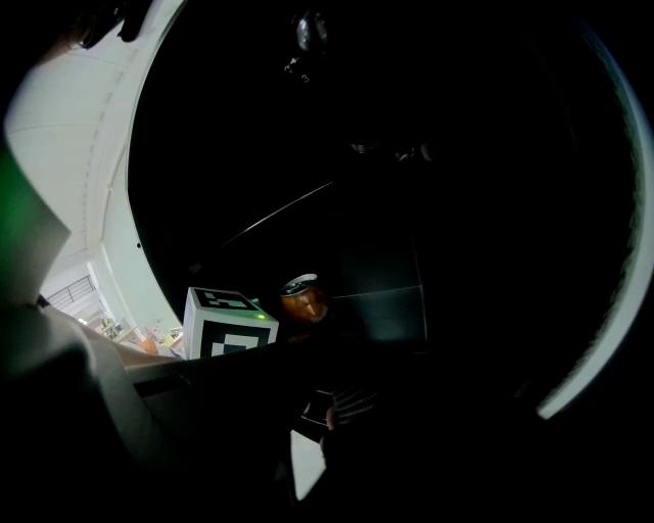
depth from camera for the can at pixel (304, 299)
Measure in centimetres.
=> 18.2 cm.
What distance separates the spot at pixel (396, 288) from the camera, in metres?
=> 0.308 m.
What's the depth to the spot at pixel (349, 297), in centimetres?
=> 36.3 cm.
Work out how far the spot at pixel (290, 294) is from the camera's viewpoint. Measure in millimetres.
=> 188 mm.
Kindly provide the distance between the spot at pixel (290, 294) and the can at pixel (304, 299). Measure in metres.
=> 0.019 m.
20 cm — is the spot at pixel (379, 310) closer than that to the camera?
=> No.
